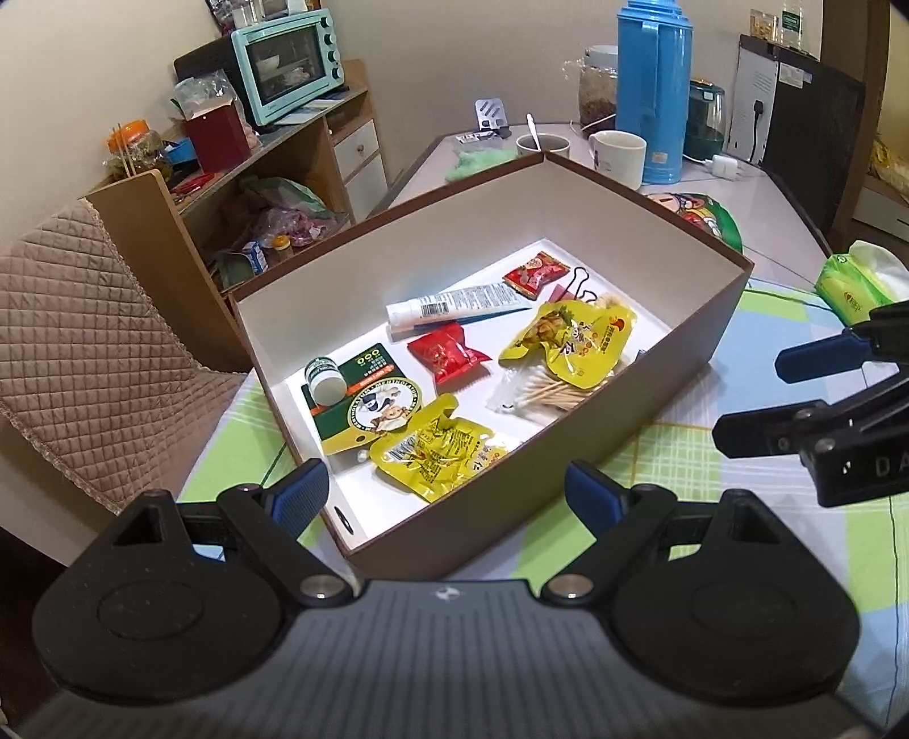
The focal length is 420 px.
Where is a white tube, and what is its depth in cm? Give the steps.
Location: (497, 298)
Opposite edges: (388, 317), (518, 295)
Apparent size = √((518 − 388)² + (317 − 295)²) = 132 px
Real size ≈ 13.2 cm
Depth = focal length × real size / apparent size = 420 × 13.2 / 132 = 42.0 cm
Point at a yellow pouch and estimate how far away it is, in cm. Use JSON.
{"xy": [582, 337], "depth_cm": 33.8}
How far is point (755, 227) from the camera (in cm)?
50.9
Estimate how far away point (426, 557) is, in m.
0.22
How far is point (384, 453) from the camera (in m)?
0.31
